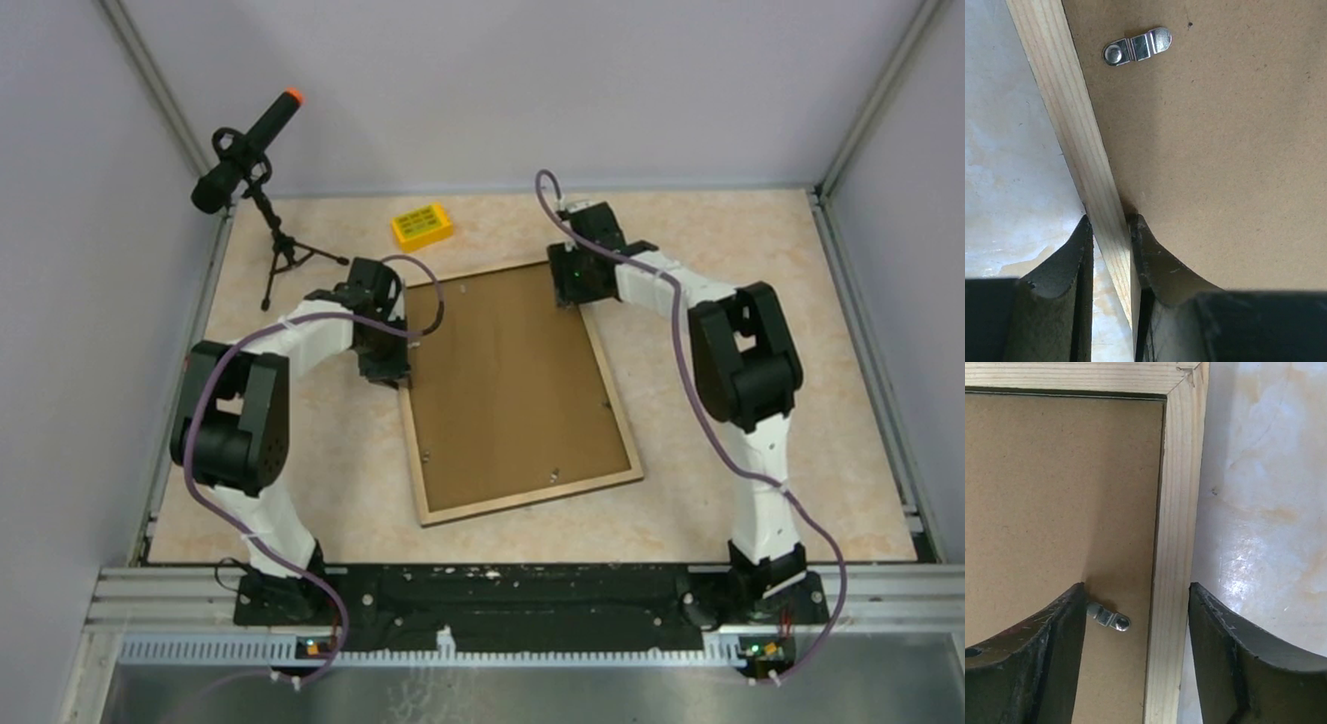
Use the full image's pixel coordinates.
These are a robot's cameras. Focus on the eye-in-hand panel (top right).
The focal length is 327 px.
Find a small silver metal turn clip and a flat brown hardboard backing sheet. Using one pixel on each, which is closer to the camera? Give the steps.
Small silver metal turn clip: pixel (1137, 45), depth ≈ 11.2 cm
Flat brown hardboard backing sheet: pixel (1279, 166), depth ≈ 15.5 cm
Depths: 11.2 < 15.5
Closer to the camera: small silver metal turn clip
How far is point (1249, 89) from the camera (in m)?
0.131
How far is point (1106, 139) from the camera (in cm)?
13.4
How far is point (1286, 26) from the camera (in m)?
0.119
